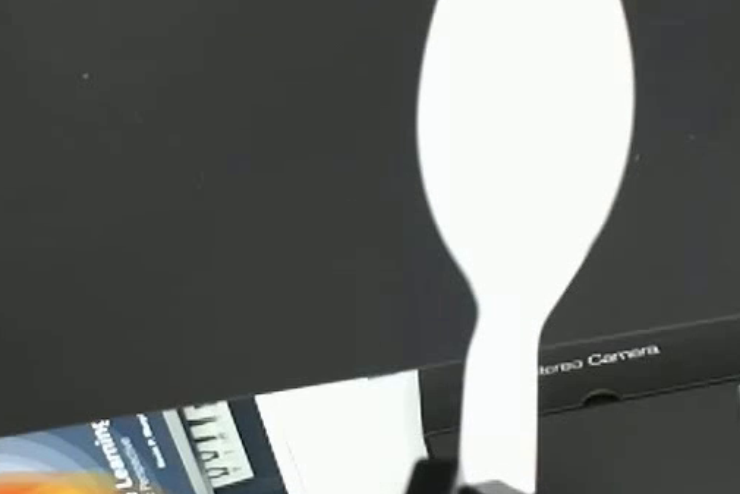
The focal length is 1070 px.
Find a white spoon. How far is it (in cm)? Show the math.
Position in the image: (526, 72)
Endpoints: (421, 168), (614, 196)
Size in the image = √((614 - 421)² + (196 - 168)²) = 195 px
Actual size ≈ 3.4 cm
Distance from the camera = focal length × actual size / size in the image = 1070 × 3.4 / 195 = 18.7 cm
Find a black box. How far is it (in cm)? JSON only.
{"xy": [668, 402], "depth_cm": 59.5}
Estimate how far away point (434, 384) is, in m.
0.640
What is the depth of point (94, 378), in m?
0.438
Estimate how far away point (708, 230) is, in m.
0.388
